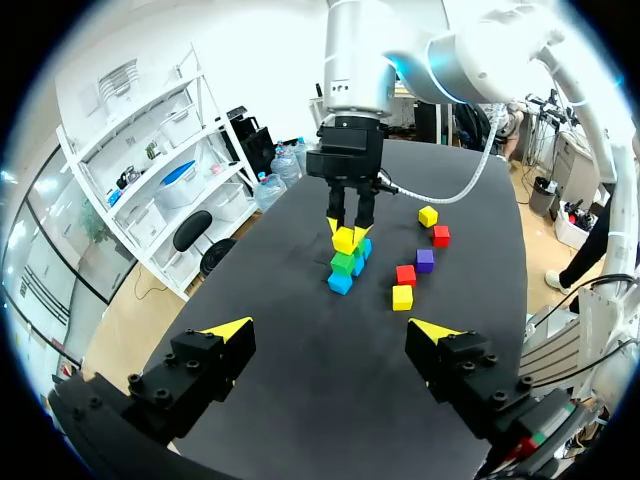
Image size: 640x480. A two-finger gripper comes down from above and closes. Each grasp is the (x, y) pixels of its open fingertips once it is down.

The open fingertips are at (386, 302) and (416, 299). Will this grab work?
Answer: Yes

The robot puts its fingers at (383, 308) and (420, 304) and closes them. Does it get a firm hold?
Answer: Yes

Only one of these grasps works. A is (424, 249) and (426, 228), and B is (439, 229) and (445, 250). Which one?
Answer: B

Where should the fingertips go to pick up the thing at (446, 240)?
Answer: [[427, 239], [451, 240]]

